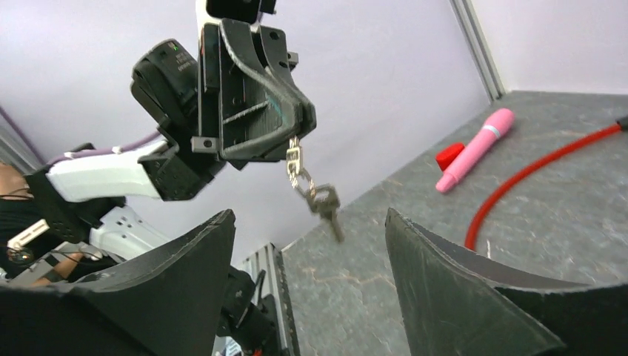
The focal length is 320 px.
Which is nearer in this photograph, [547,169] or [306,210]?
[547,169]

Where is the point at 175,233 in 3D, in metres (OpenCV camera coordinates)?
(-0.342, 0.137, 0.798)

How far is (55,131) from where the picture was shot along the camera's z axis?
68.1 centimetres

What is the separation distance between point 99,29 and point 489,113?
0.88 metres

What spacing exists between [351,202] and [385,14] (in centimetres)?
45.1

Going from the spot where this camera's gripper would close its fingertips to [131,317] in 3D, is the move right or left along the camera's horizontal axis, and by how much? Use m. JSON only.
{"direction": "left", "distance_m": 0.036}

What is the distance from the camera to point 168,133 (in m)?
0.31

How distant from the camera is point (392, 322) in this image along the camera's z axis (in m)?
0.45

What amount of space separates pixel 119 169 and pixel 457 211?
1.693ft

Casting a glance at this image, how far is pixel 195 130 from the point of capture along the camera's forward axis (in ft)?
1.01

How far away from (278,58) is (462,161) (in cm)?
49.9

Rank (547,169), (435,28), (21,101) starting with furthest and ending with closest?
(435,28), (21,101), (547,169)

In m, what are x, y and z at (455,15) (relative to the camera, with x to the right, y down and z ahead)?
(0.350, -0.400, 0.779)

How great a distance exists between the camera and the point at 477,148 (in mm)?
623

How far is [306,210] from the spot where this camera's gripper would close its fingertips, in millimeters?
702

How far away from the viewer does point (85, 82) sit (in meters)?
0.67

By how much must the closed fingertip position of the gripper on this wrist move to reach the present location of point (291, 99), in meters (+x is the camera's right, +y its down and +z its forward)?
(-0.010, -0.059, 0.020)

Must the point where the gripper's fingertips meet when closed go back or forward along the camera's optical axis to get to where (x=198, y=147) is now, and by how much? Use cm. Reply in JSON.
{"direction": "forward", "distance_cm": 7.4}

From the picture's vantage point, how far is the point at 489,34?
758 mm

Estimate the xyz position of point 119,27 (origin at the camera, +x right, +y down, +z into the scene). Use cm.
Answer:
(-39.6, -31.0, 65.0)

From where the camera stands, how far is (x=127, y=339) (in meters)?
0.06

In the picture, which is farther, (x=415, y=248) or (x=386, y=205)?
(x=386, y=205)

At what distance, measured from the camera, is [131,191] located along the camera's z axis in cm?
39.1

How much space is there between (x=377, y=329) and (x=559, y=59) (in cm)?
63.6

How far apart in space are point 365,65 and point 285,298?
22.02 inches

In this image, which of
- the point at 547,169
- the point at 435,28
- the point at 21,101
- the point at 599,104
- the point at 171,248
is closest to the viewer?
the point at 171,248
